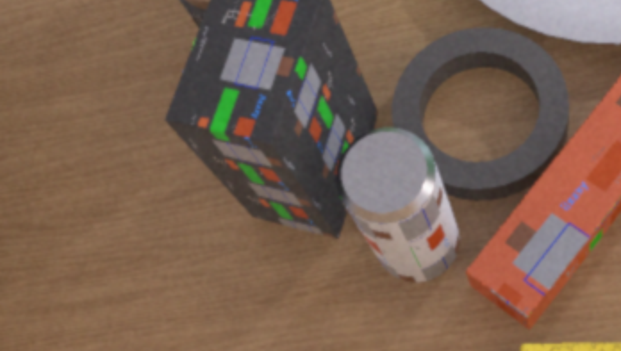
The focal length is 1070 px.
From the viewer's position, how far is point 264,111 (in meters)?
0.542

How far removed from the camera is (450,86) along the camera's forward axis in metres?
0.709

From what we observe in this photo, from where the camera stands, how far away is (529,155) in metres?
0.655

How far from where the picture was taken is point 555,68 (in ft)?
2.201

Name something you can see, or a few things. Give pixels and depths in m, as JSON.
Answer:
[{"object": "box", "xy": [273, 100], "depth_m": 0.543}, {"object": "can", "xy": [398, 204], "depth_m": 0.547}]

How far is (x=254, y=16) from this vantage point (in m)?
0.562

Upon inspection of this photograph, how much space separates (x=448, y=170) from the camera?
26.15 inches

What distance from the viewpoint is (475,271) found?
2.053ft

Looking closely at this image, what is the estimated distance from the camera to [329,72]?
1.953 feet
